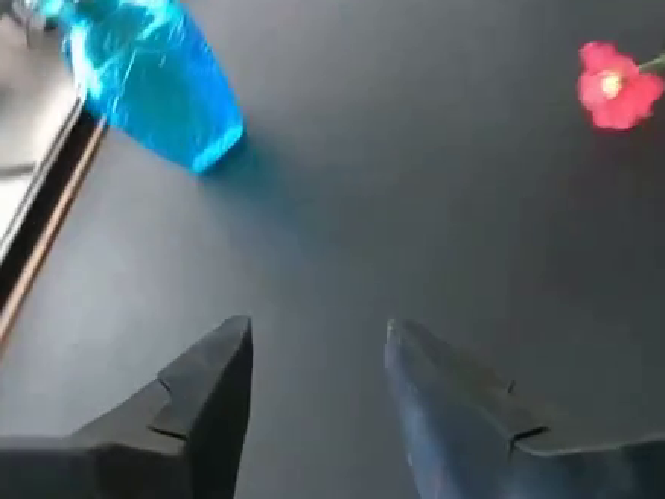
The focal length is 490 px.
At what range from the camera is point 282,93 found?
31.7 centimetres

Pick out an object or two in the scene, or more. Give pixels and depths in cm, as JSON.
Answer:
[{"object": "blue vase", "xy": [155, 70], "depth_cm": 25.2}]

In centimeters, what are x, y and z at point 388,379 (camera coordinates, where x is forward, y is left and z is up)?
(19.7, -2.2, -5.1)

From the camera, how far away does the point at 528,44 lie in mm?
256

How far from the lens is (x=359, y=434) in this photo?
0.626ft

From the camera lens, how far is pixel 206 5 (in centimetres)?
42.2

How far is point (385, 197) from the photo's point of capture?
0.24 meters

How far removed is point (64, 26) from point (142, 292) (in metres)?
0.15

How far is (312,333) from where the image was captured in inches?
8.70

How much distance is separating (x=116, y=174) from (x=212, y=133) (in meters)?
0.11

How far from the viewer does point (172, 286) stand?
271 mm

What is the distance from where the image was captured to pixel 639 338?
0.17 meters

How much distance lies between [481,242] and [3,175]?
291.0cm

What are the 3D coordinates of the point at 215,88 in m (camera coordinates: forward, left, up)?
(0.278, 0.068, 0.092)

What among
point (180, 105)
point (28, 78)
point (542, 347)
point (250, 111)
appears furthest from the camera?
point (28, 78)

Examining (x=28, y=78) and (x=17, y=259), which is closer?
(x=17, y=259)

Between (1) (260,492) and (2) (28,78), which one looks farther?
(2) (28,78)

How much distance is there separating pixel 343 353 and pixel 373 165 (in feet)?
0.33
